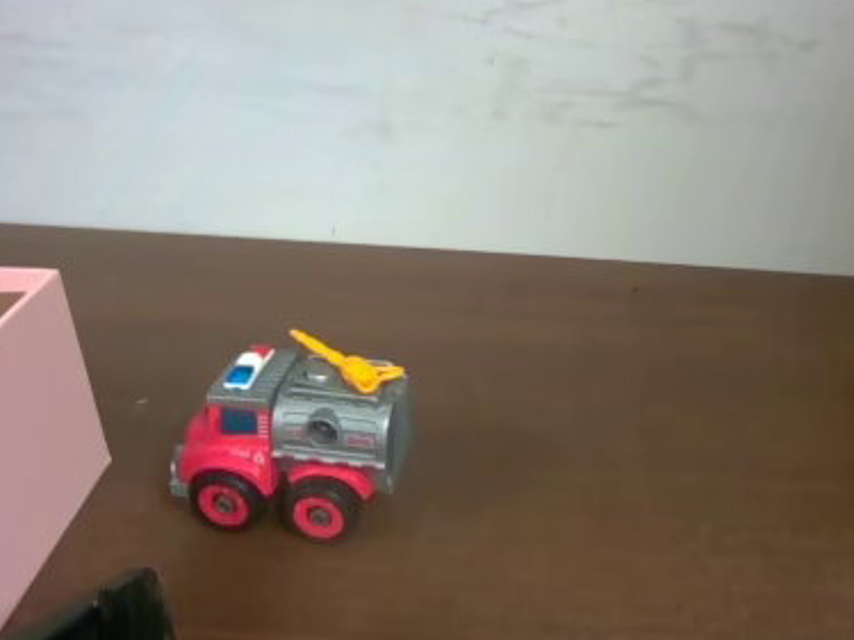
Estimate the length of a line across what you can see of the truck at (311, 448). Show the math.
Actual span ~ 8.7 cm
Edges: (200, 410), (396, 478)
Apparent span = sqrt((396 - 200)**2 + (478 - 410)**2) = 207 px
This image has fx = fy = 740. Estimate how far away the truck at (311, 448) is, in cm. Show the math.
Depth = focal length * actual span / apparent span = 740 * 8.7 / 207 = 31.1 cm
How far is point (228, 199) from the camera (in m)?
0.609
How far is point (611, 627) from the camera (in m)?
0.298
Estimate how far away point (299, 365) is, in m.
0.322
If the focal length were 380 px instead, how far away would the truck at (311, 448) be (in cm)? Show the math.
Depth = focal length * actual span / apparent span = 380 * 8.7 / 207 = 16.0 cm
